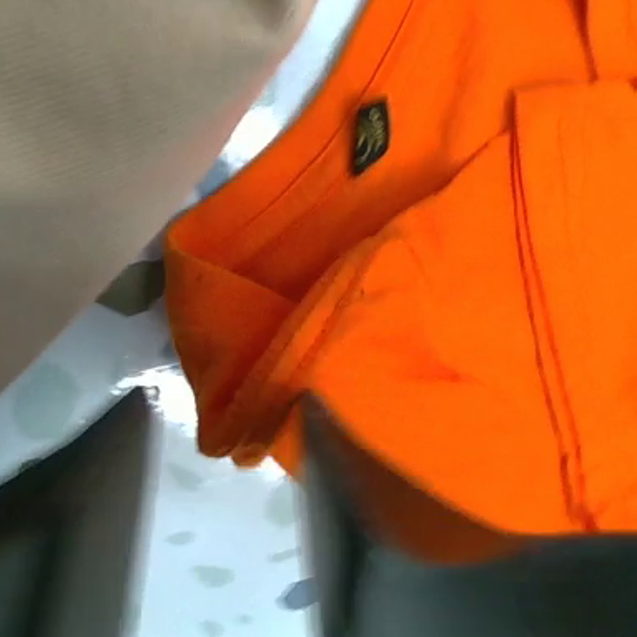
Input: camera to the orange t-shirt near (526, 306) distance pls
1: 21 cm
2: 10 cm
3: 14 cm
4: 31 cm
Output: 1
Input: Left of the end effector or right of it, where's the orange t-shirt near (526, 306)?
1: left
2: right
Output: 2
